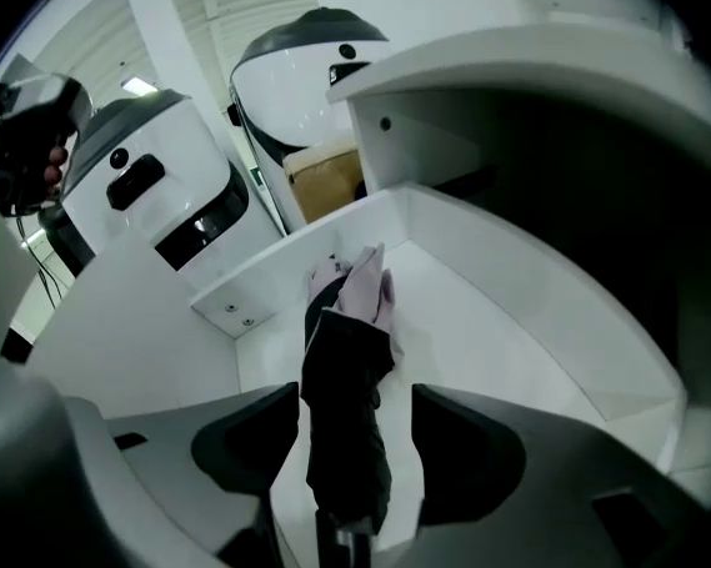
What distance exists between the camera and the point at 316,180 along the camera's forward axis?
312mm

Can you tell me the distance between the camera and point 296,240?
0.715ft

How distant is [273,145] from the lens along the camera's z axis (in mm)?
517

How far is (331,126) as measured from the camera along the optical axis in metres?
0.485

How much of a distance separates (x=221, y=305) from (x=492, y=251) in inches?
12.87

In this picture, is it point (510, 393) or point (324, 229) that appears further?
point (324, 229)

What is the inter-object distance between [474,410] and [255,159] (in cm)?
86.1

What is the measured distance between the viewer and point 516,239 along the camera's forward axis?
147 mm

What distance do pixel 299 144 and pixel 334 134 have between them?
11.4 centimetres

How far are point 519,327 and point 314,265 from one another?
0.255 meters

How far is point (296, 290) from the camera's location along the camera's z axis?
25.2 centimetres

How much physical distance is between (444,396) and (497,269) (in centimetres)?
16.9

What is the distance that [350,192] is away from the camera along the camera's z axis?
34.5 centimetres

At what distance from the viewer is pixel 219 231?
17.75 inches

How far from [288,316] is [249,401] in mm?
199

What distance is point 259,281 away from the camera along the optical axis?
22.2 centimetres

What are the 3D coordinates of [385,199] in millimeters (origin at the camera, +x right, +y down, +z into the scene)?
(42, -117, 246)

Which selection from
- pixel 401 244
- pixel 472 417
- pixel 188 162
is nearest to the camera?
pixel 472 417

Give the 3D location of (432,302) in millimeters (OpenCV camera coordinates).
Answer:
(90, 21, 210)

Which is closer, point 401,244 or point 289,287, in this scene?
point 289,287

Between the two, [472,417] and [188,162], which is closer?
[472,417]

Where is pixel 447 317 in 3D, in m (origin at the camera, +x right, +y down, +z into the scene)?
(0.102, 0.036, 0.194)

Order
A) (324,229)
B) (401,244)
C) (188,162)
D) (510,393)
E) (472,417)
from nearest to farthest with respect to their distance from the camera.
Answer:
1. (472,417)
2. (510,393)
3. (324,229)
4. (401,244)
5. (188,162)
